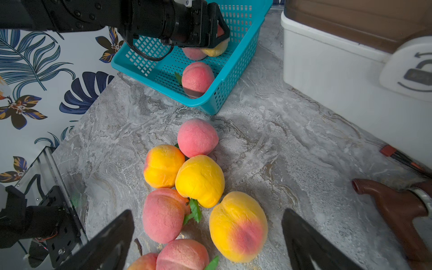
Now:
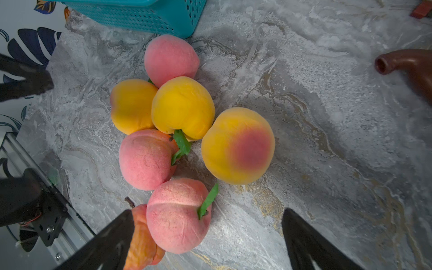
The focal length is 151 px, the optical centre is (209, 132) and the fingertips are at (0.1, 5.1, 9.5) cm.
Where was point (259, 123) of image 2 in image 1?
[257, 217]
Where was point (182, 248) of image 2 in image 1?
out of view
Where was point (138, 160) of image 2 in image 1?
[159, 218]
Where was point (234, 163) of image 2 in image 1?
[233, 245]
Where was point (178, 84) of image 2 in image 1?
[201, 165]
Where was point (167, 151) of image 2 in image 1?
[182, 212]
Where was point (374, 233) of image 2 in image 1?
out of view
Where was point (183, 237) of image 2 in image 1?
out of view
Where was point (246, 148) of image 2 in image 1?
[244, 236]
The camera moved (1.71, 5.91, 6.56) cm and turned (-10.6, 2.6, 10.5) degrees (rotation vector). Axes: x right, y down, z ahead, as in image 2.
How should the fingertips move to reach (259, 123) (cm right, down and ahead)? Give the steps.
Same point in image 1: (257, 217)
Lens distortion: small, but non-square pixels can throw off triangulation
Depth: about 14.5 cm
Right of the camera = (x - centre x) * depth / focal length = (259 - 209) * 14.5 / 151 = 4.8 cm
Down from the camera = (y - centre y) * depth / focal length = (123 - 132) * 14.5 / 151 = -0.9 cm
Offset = (right, down, depth) - fingertips = (4.8, -0.9, 14.5) - (0.1, 5.1, 9.5) = (4.7, -6.0, 5.0) cm
Between the fingers? no
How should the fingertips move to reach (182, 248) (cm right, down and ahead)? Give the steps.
Same point in image 1: out of view, so can't triangulate
Depth: about 15.0 cm
Right of the camera: about -2.7 cm
Down from the camera: about 10.8 cm
Offset = (right, down, depth) - fingertips = (-2.7, 10.8, 15.0) - (0.1, 5.1, 9.5) = (-2.8, 5.7, 5.5) cm
Between the fingers? no
